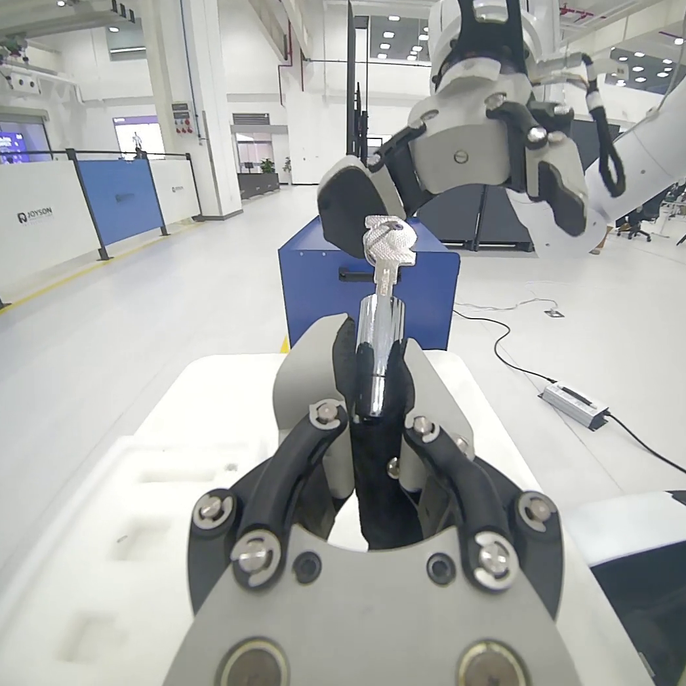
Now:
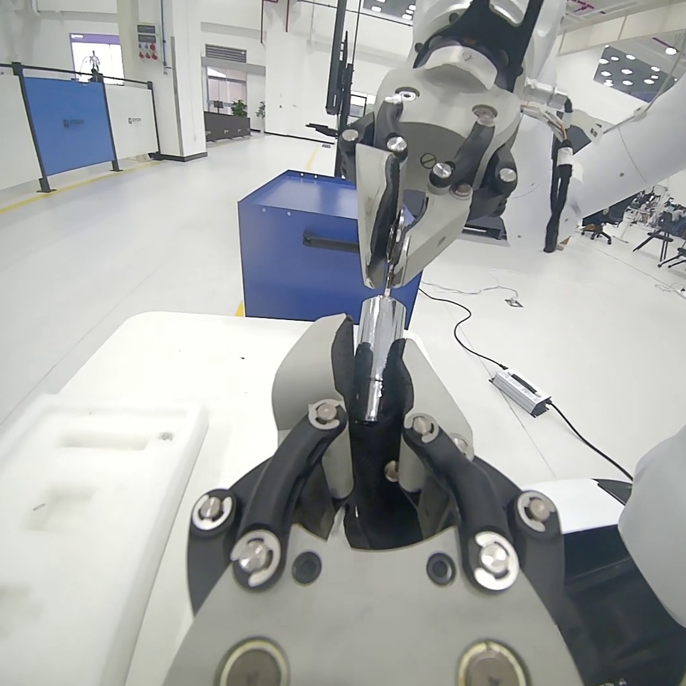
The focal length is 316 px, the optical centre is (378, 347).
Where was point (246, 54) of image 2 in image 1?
[269, 116]
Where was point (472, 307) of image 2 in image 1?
[510, 323]
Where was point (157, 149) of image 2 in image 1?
[199, 211]
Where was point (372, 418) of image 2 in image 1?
moved
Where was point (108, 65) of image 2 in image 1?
[150, 143]
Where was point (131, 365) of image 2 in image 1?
[195, 406]
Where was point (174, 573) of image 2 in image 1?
hidden
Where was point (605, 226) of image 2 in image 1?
[641, 224]
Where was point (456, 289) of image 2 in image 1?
[492, 306]
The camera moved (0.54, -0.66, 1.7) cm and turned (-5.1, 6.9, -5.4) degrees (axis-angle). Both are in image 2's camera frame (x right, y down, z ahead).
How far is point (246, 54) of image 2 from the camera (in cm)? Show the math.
In image 1: (269, 116)
Lens distortion: too large to triangulate
Estimated depth: about 554.1 cm
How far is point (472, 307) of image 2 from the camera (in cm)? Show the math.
In image 1: (510, 323)
Lens distortion: small
Without the rotation = (510, 323) rotated by (5.1, -6.9, 5.4) degrees = (471, 306)
Disparity in x = 471 - 472 = -1 px, too small to triangulate
Estimated depth: about 237.1 cm
